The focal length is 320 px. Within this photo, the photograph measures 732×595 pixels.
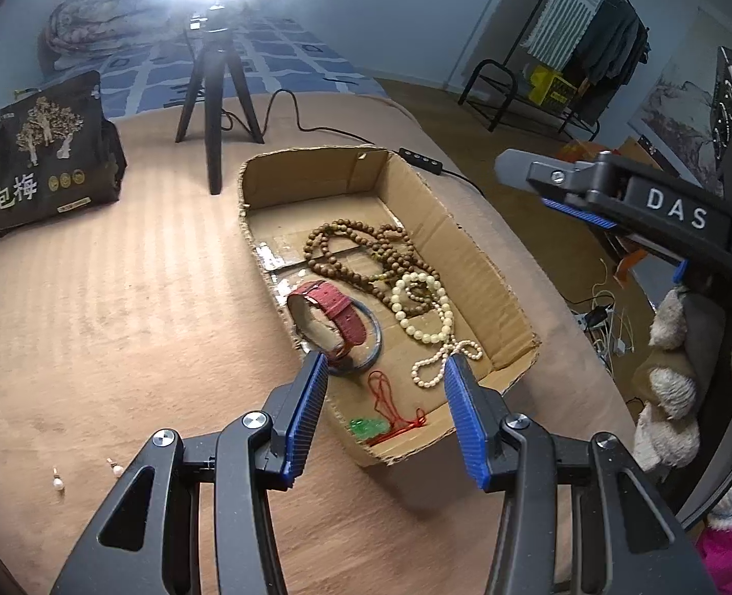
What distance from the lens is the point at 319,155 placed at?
0.933 ft

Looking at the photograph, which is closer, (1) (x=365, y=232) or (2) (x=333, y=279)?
(2) (x=333, y=279)

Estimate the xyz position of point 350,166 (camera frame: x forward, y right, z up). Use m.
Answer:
(0.314, -0.017, 0.138)

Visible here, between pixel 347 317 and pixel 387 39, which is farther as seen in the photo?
pixel 387 39

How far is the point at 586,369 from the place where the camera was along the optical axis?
31.6 centimetres

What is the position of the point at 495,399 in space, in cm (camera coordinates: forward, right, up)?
(8.7, 3.9, -3.1)

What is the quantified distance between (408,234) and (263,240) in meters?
0.150

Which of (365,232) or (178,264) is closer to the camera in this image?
(178,264)

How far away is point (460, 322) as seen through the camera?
0.289 metres

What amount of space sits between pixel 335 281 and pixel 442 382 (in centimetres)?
12.7

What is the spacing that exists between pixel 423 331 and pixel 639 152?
1.849 meters

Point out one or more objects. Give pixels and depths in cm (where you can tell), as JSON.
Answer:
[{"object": "cardboard box", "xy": [510, 295], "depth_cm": 24.7}, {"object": "pale bead bracelet", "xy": [424, 305]}, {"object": "brown bead necklace", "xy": [367, 254]}, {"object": "red watch strap", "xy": [331, 316], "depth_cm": 19.3}, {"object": "dark bangle", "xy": [372, 335]}, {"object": "small pearl strand", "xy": [443, 359]}]

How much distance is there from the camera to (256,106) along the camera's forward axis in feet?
1.382

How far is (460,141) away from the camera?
1.316m

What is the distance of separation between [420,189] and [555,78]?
2042 mm

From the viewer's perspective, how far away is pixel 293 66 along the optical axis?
596mm

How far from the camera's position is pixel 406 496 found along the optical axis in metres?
0.198

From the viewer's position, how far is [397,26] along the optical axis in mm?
1263
